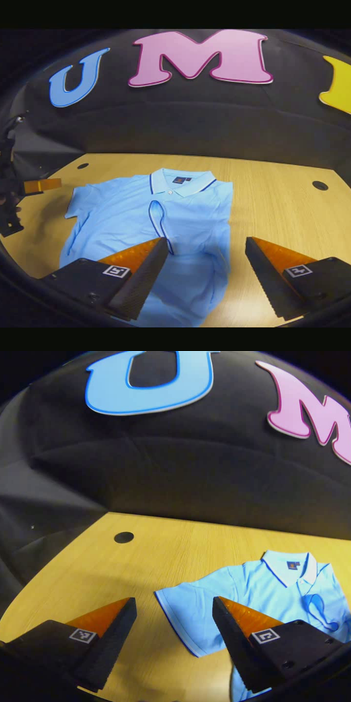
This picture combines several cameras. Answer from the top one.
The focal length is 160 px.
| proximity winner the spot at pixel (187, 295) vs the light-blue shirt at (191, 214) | the spot at pixel (187, 295) |
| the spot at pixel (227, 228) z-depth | 27.3 cm |
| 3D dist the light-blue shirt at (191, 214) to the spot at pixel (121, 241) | 16.3 cm |
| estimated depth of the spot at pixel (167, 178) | 44.4 cm |
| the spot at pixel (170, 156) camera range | 57.3 cm |
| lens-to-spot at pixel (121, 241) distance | 28.4 cm |
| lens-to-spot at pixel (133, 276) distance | 7.4 cm |
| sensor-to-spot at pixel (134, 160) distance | 57.7 cm |
